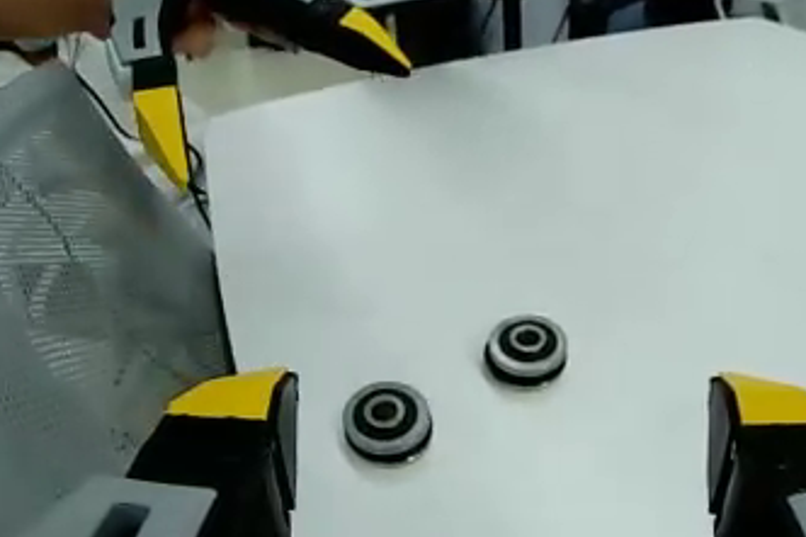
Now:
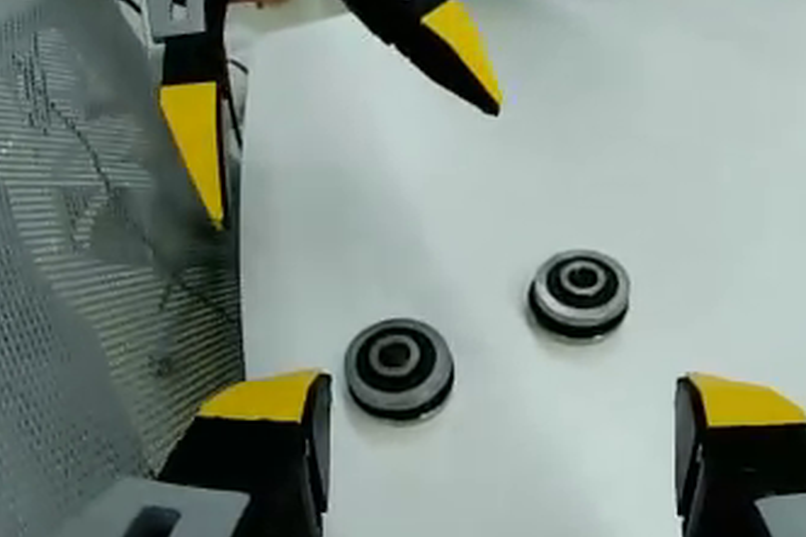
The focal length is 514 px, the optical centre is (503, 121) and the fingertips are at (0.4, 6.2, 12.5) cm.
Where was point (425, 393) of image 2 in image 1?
[410, 441]
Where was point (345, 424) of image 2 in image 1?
[344, 469]
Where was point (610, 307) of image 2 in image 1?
[552, 359]
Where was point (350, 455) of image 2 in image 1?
[344, 490]
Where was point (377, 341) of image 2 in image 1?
[370, 400]
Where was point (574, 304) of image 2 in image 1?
[522, 359]
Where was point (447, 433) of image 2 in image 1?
[430, 470]
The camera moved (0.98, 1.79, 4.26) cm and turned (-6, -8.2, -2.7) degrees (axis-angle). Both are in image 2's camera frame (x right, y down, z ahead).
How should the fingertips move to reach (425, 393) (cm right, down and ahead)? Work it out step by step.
Match in image 1: (410, 441)
Lens distortion: too large to triangulate
Estimated depth ≈ 16.6 cm
Right of the camera ≈ -2.8 cm
Down from the camera ≈ 9.8 cm
From the fingertips = (right, down, depth) − fingertips = (-2.8, 9.8, 16.6) − (0.4, 6.2, 12.5) = (-3.2, 3.6, 4.1) cm
Is that point where the fingertips would close? no
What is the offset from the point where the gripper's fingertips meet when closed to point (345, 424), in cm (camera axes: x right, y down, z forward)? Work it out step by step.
Match in image 1: (344, 469)
Lens distortion: too large to triangulate
Estimated depth ≈ 16.8 cm
Right of the camera ≈ -6.1 cm
Down from the camera ≈ 11.7 cm
From the fingertips = (right, down, depth) − fingertips = (-6.1, 11.7, 16.8) − (0.4, 6.2, 12.5) = (-6.5, 5.5, 4.3) cm
Is that point where the fingertips would close? no
